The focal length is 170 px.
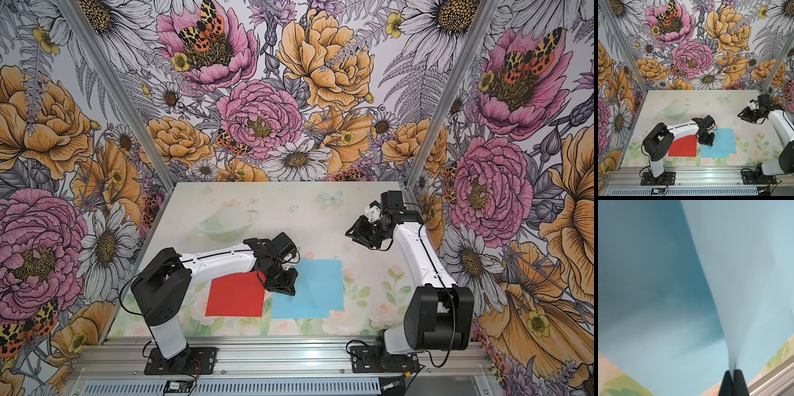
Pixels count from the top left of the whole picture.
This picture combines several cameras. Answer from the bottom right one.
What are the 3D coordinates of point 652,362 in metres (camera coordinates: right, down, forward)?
(-0.026, 0.040, 0.124)

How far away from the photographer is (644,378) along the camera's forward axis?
0.130 meters

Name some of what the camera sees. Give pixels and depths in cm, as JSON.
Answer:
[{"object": "blue sheet", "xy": [759, 232], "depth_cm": 8.2}]

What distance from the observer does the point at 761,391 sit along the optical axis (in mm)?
211

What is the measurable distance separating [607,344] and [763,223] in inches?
4.10

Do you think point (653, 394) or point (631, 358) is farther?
point (653, 394)

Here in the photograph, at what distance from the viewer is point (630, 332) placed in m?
0.105

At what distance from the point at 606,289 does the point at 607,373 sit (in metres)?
0.056

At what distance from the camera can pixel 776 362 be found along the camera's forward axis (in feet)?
0.611

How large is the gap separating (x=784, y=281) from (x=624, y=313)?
0.329ft

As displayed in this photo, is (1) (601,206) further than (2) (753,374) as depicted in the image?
No

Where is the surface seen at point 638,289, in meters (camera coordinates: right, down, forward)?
(-0.026, -0.005, 0.091)

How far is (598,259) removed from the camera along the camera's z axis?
80 mm

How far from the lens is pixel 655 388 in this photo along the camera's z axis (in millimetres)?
140

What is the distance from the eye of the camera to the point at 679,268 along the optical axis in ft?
0.291

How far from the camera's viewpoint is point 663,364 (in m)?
0.128

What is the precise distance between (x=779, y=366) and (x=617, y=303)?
0.645 feet

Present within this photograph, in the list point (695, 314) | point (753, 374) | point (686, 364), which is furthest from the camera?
point (753, 374)
